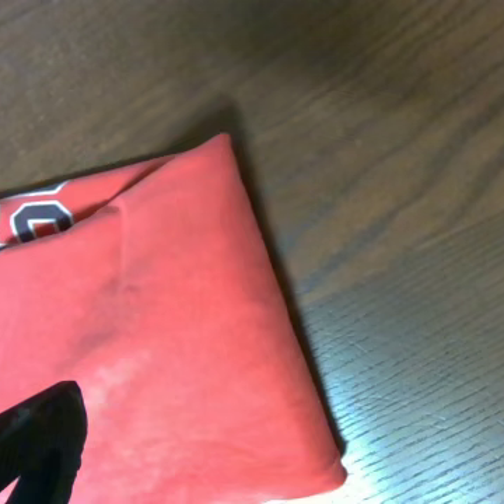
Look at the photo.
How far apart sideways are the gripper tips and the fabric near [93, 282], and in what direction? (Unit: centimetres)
Just about 9.8 centimetres to the left.
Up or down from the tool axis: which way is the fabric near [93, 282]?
Move the gripper down.
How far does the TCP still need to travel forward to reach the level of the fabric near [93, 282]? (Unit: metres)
The fabric near [93, 282] is 0.110 metres ahead.
